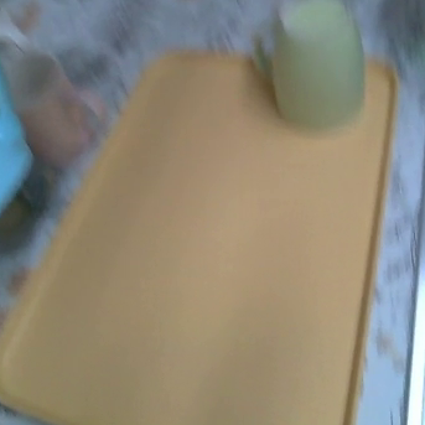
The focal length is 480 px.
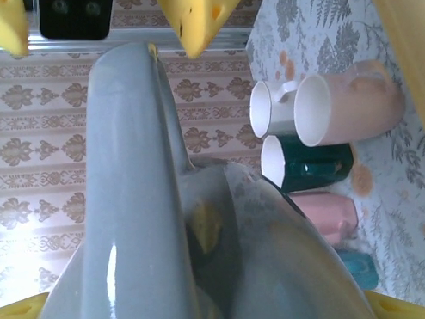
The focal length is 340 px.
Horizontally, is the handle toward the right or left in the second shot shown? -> right
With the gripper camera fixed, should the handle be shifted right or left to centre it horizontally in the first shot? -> right
